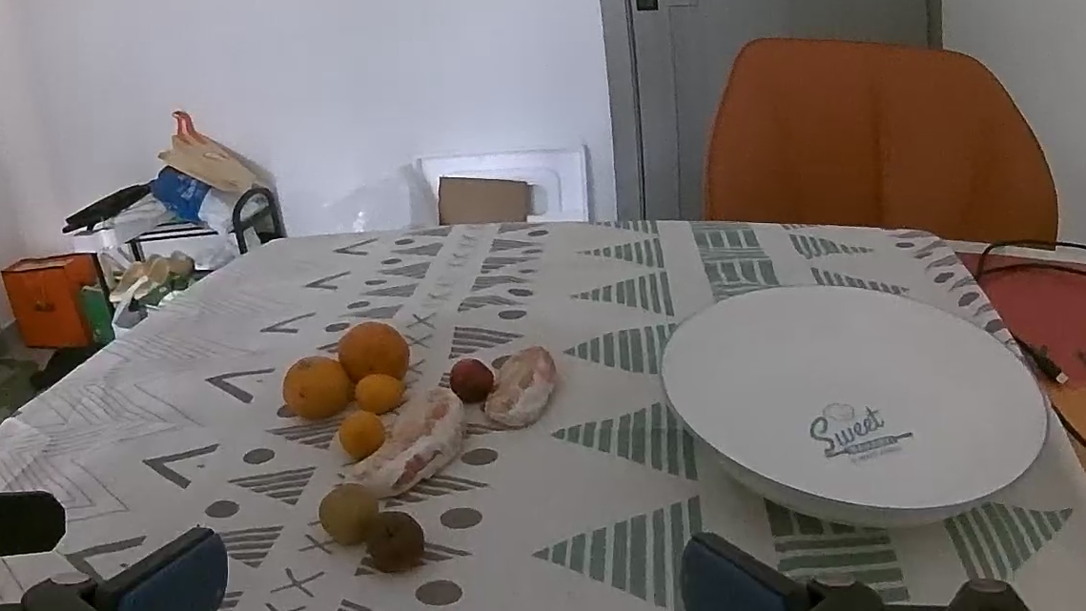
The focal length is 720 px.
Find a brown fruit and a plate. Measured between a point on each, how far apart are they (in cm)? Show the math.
Brown fruit: pixel (394, 546), depth ≈ 29.1 cm
Plate: pixel (870, 409), depth ≈ 33.2 cm
Offset in the image plane ≈ 25.2 cm
Depth offset = 33.2 - 29.1 = 4.1 cm
Straight-line distance = sqrt(offset in the image plane^2 + depth offset^2) = sqrt(25.2^2 + 4.1^2) = 25.5 cm
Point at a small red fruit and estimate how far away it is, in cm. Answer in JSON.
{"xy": [474, 378], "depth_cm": 40.1}
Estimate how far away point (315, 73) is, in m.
1.855
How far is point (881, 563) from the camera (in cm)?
25.0
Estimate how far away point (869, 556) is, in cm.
25.5
